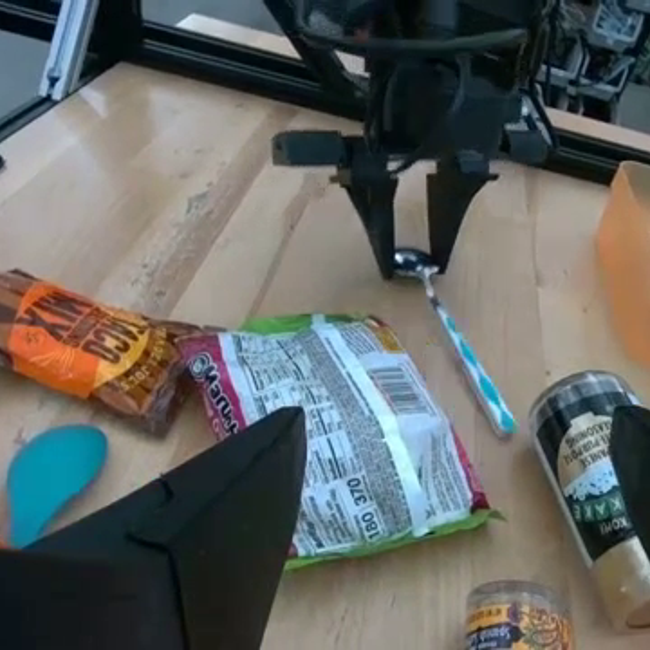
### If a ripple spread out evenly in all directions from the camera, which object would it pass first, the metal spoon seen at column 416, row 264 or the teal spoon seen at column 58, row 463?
the teal spoon

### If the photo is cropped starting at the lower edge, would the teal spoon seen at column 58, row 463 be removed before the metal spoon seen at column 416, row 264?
yes

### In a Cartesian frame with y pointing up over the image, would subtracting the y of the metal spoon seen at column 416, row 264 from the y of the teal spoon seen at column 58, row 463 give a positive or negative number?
negative

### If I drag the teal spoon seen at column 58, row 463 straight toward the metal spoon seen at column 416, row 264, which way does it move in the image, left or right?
right

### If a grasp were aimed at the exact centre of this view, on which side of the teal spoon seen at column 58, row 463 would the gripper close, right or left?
right

